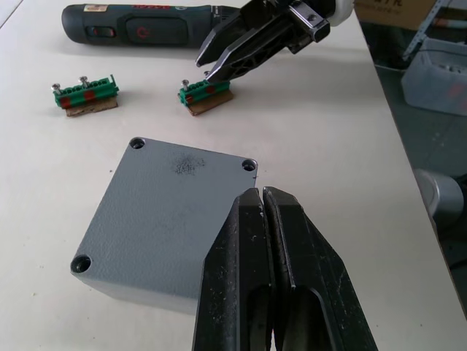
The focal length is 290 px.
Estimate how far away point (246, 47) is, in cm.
21.4
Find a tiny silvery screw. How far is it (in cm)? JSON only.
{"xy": [83, 80], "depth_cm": 22.8}
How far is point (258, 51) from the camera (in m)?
0.216
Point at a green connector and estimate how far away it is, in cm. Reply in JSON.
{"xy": [96, 91], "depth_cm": 23.7}
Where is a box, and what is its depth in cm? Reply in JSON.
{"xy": [403, 10], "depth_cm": 117.8}
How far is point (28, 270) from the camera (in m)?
0.172
